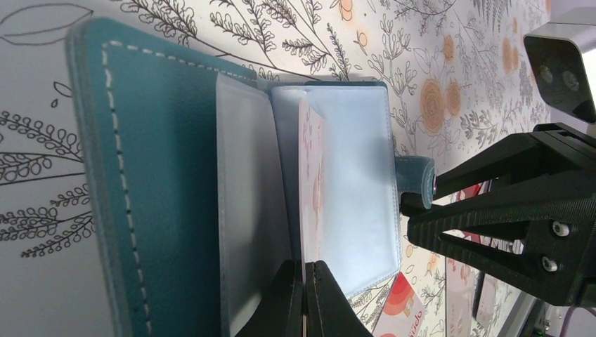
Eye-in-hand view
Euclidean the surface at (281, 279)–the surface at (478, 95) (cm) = 28.6
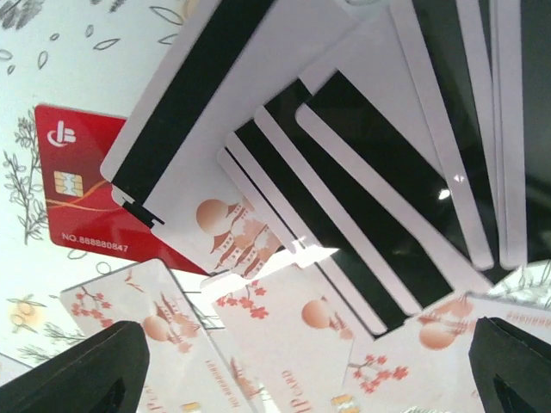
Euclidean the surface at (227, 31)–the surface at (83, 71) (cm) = 5.2
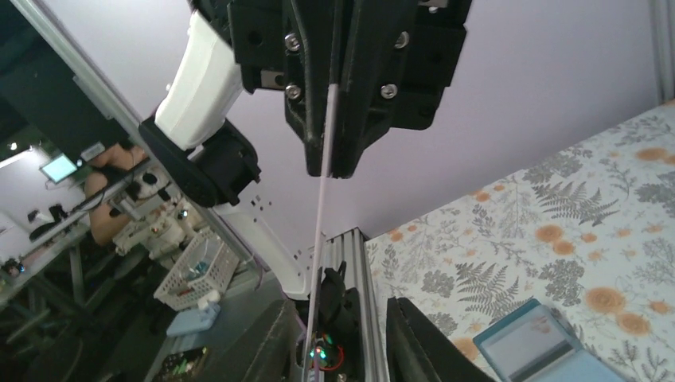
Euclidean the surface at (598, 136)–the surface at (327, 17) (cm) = 80.6
